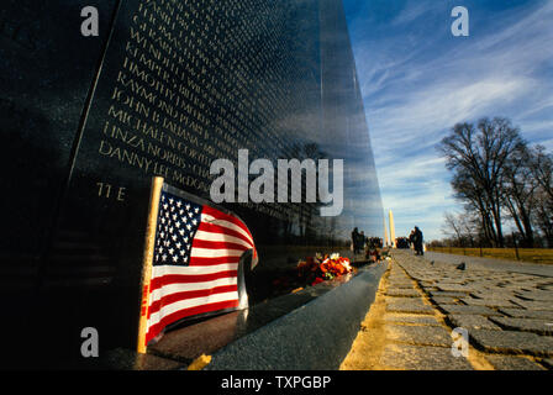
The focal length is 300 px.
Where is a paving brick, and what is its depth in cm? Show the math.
Location: (422, 358)
Edge pixels: (383, 354), (469, 363)
Apparent size = sqrt((469 - 383)**2 + (363 - 354)**2) = 86 px
Physical size ~ 10.0 cm
Depth = focal length * physical size / apparent size = 300 * 10.0 / 86 = 34.9 cm
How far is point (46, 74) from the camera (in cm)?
27.4
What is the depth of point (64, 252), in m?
0.272
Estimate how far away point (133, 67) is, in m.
0.350
